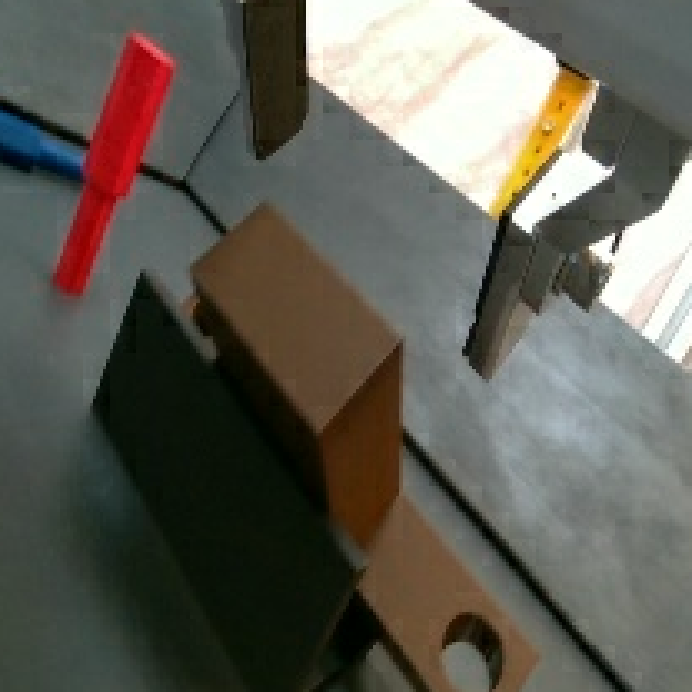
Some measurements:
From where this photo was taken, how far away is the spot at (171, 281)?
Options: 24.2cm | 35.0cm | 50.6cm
35.0cm

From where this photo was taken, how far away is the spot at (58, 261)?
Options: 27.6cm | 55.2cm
27.6cm

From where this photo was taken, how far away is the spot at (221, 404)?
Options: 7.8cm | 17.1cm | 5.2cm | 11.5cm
17.1cm

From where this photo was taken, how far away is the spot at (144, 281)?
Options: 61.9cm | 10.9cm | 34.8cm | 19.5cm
19.5cm

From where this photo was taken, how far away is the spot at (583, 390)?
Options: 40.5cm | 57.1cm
40.5cm

